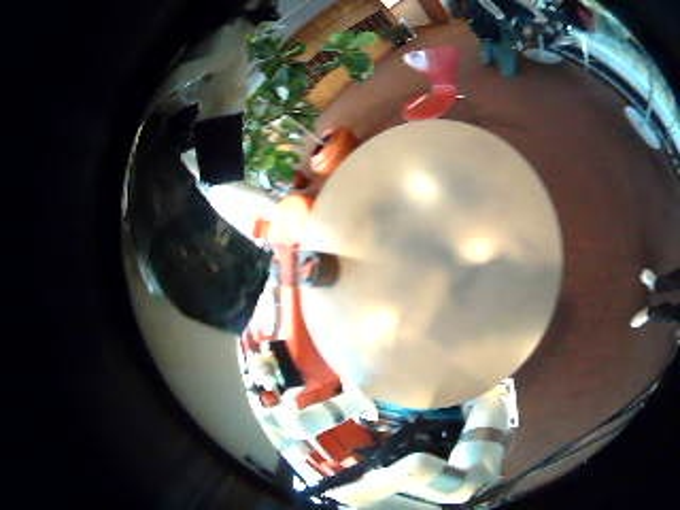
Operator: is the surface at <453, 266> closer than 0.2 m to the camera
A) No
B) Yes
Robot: A) No
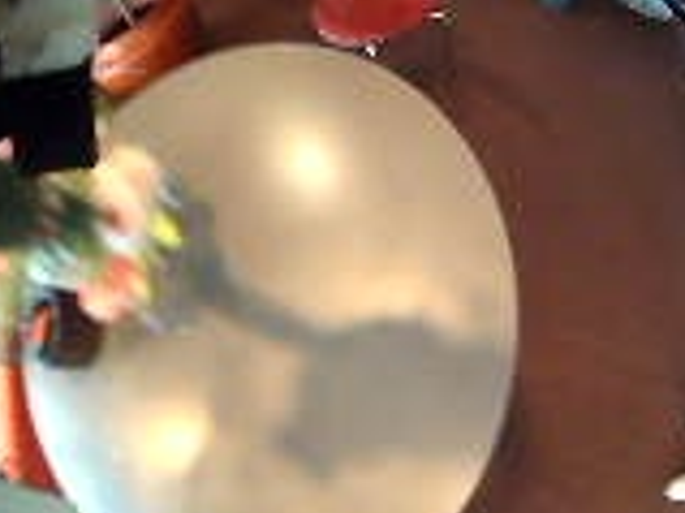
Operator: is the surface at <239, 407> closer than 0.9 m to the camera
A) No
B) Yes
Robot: B) Yes
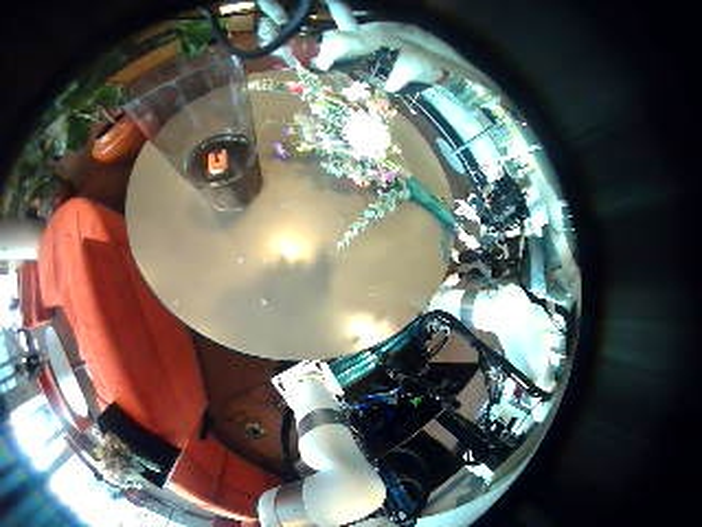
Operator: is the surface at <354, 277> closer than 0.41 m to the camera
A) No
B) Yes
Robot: B) Yes
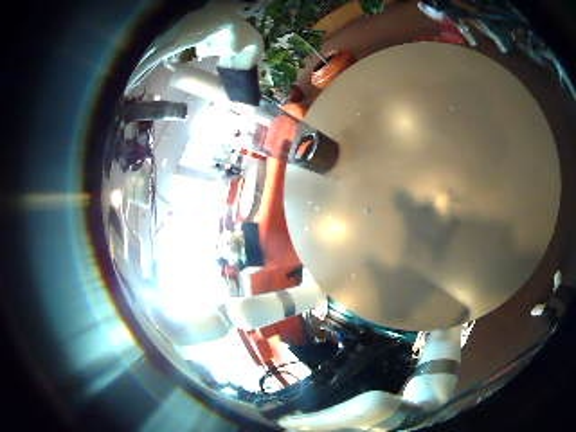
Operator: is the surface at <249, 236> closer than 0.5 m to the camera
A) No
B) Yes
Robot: A) No
